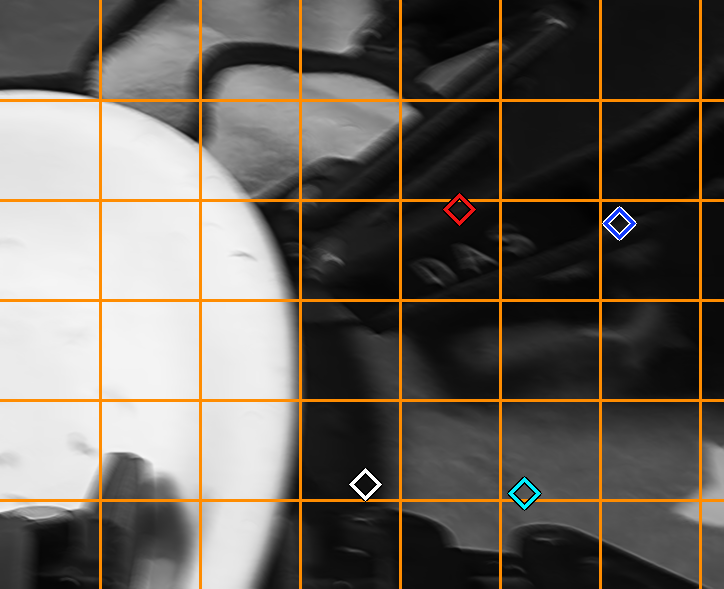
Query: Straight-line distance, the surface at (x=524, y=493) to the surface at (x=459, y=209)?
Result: 7.3 cm
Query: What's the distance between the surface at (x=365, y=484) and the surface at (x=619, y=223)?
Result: 8.5 cm
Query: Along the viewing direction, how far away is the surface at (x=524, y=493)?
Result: 17.2 cm
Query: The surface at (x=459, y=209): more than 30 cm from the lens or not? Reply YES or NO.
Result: NO
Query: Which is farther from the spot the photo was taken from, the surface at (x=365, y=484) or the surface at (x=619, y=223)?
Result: The surface at (x=365, y=484)
